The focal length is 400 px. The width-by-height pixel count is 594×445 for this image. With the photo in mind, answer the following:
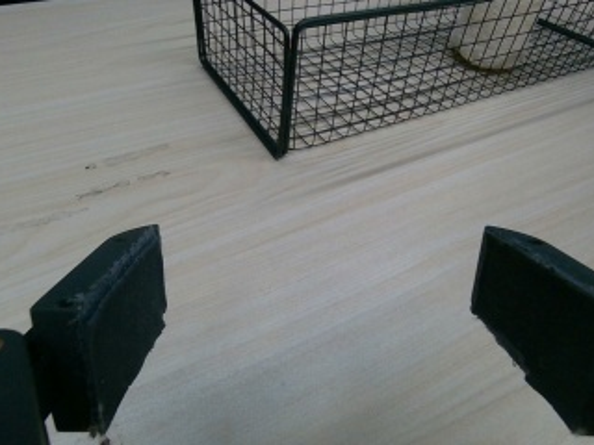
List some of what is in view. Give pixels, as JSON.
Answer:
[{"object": "basket", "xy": [281, 84]}]

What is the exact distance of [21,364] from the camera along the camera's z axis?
5.5cm

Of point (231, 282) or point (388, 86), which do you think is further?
point (388, 86)

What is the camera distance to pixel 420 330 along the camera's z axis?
0.18m

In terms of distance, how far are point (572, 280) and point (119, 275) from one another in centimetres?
8.2

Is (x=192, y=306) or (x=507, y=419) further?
(x=192, y=306)

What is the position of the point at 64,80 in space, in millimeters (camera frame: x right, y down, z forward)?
(-183, -112, 309)

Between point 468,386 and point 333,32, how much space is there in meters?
0.34

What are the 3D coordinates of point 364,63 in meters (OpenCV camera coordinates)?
(0.058, -0.136, 0.347)

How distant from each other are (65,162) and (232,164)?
0.340ft

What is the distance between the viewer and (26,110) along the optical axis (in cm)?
28.0

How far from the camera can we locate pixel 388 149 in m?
0.27

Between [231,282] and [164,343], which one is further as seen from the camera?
[231,282]

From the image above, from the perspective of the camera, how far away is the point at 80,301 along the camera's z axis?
6.4 centimetres

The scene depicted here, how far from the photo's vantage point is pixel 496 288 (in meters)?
0.09

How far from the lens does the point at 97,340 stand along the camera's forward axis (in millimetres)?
66

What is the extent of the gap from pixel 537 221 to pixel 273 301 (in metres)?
0.16

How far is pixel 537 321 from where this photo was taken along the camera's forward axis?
80mm
